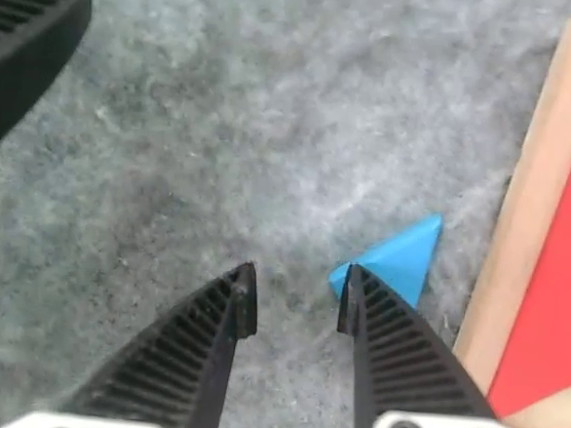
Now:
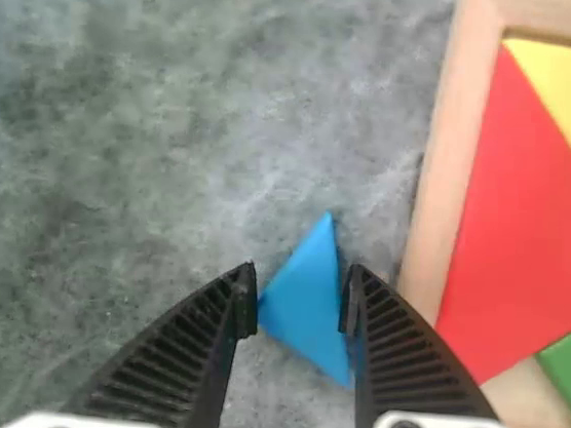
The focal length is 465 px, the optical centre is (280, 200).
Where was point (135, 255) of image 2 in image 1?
[223, 250]
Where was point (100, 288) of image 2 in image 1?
[185, 280]
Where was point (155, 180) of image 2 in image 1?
[250, 180]
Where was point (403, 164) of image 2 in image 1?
[491, 184]
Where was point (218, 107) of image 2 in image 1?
[319, 116]
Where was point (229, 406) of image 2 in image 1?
[294, 404]
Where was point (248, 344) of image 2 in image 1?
[321, 344]
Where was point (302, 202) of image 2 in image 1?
[388, 213]
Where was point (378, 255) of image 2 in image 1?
[460, 266]
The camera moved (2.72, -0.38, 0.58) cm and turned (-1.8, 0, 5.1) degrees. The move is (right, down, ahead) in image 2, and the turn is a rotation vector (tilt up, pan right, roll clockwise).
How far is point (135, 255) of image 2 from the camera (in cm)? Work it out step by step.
Same point in image 1: (223, 250)
Lens distortion: small
Corrected for the turn = (223, 250) rotated by (1.8, 0, -5.1) degrees = (227, 240)
Disparity in x = 227 − 135 = 92 px
Pixels from centre = 227 − 280 = -53 px
Depth = (focal length × move right − pixels from centre × move ahead) ÷ disparity = (465 × 2.72 − (-53) × 0.58) ÷ 92 = (1264.8 − (-30.74)) ÷ 92 = 1295.54 ÷ 92 = 14.1 cm
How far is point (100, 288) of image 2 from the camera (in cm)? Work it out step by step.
Same point in image 1: (185, 280)
Lens distortion: small
Corrected for the turn = (185, 280) rotated by (1.8, 0, -5.1) degrees = (192, 273)
Disparity in x = 192 − 100 = 92 px
Pixels from centre = 192 − 280 = -88 px
Depth = (focal length × move right − pixels from centre × move ahead) ÷ disparity = (465 × 2.72 − (-88) × 0.58) ÷ 92 = (1264.8 − (-51.04)) ÷ 92 = 1315.84 ÷ 92 = 14.3 cm
